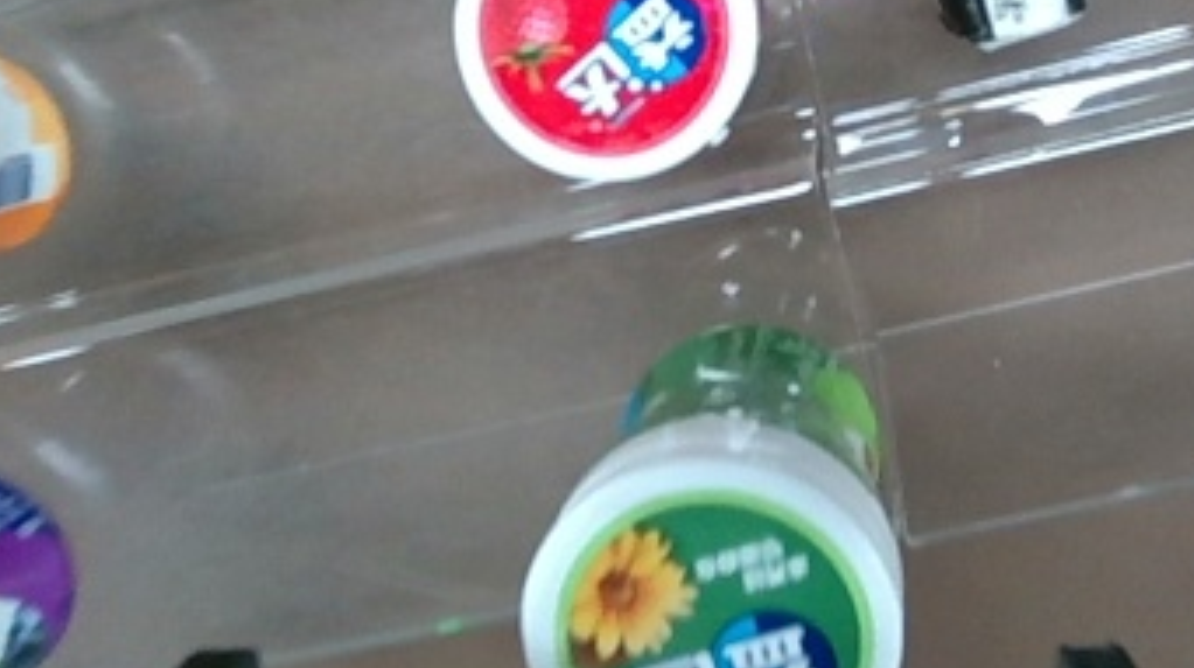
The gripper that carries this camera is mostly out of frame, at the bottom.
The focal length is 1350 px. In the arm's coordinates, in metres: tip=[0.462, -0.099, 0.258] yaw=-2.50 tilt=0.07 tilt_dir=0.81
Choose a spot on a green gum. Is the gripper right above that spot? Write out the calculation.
Green gum: pixel (712, 610)
Where the gripper would land: (707, 545)
Gap right in the image ≈ 0.001 m
Gap up in the image ≈ -0.009 m
Image right, in the arm's axes = (cos(yaw), sin(yaw)) = (cos(-2.50), sin(-2.50)) = (-0.801, -0.598)
Image up, in the arm's axes = (-sin(yaw), cos(yaw)) = (0.598, -0.801)
Move = gap right × image right + gap up × image up = 0.001 × (-0.801, -0.598) + (-0.009) × (0.598, -0.801) = (-0.006, 0.007) m
Target = tip + move = (0.462, -0.099) + (-0.006, 0.007) = (0.456, -0.092) m
Distance to move = √((-0.006)² + 0.007²) = 0.009 m
Lined up (within 0.02 m)? 0.009 < 0.02, so yes
